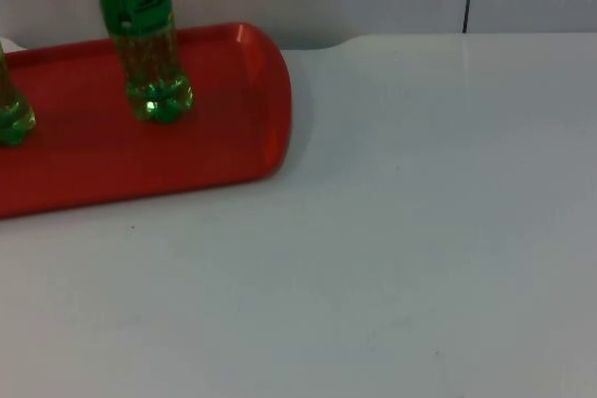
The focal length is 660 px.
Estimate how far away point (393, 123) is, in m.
0.638
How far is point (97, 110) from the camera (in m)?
0.671
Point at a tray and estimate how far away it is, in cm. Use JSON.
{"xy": [88, 154], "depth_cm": 62.6}
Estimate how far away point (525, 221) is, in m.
0.542
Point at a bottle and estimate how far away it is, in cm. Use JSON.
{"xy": [139, 24], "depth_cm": 57.3}
